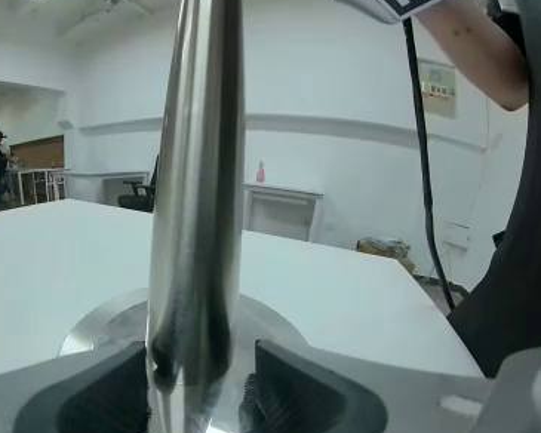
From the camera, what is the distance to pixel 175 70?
0.073 metres

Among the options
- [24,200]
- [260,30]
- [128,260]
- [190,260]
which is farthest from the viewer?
[24,200]

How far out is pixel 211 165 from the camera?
91 millimetres

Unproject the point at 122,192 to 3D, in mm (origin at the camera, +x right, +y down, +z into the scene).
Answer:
(-2225, -420, 2890)

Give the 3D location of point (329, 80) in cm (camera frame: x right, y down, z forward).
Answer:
(64.9, -133.4, 214.7)

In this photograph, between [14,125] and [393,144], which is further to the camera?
[14,125]

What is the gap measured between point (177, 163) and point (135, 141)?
3.339 meters

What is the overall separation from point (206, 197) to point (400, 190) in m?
2.624

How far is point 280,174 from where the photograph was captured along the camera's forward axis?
2.493m

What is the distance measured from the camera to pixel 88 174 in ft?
6.270

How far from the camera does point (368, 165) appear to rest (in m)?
2.327

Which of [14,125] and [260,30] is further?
[14,125]

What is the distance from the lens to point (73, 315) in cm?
14.4

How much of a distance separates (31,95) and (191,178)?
19.597 feet

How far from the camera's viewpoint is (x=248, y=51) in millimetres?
2184

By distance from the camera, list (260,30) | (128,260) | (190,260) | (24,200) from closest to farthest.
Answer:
1. (190,260)
2. (128,260)
3. (260,30)
4. (24,200)

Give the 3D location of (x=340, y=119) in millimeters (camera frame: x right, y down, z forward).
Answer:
(719, -949, 2221)

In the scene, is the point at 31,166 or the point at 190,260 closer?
the point at 190,260

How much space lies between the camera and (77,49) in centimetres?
235.8

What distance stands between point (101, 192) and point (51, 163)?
1590mm

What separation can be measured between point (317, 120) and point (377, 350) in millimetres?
2421

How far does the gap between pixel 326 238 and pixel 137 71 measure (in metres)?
3.215

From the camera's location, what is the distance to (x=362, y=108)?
2160 mm
